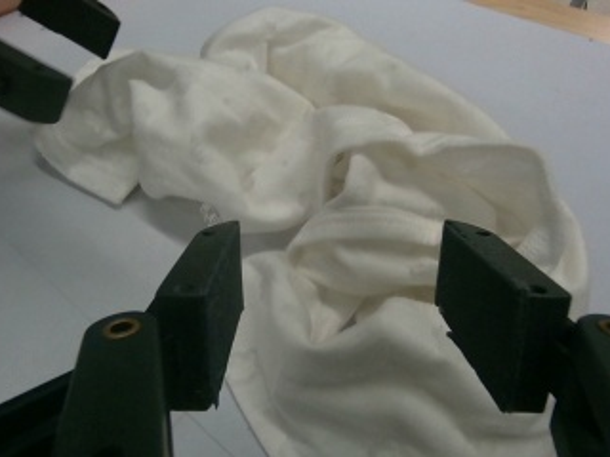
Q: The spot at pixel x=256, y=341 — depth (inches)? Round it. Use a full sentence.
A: The estimated depth of the spot at pixel x=256, y=341 from the camera is 7in.
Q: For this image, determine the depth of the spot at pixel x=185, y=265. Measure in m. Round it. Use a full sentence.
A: From the lens, the spot at pixel x=185, y=265 is about 0.08m away.
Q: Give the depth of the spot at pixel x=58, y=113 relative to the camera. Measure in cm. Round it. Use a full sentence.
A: Looking through the camera, the spot at pixel x=58, y=113 is about 15cm away.
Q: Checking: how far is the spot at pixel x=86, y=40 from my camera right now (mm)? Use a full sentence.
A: The camera sees the spot at pixel x=86, y=40 at a depth of 207mm.
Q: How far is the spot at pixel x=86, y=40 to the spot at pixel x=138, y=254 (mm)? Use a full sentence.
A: The segment joining the spot at pixel x=86, y=40 and the spot at pixel x=138, y=254 has a length of 111mm.
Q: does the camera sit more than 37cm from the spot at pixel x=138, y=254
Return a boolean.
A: False
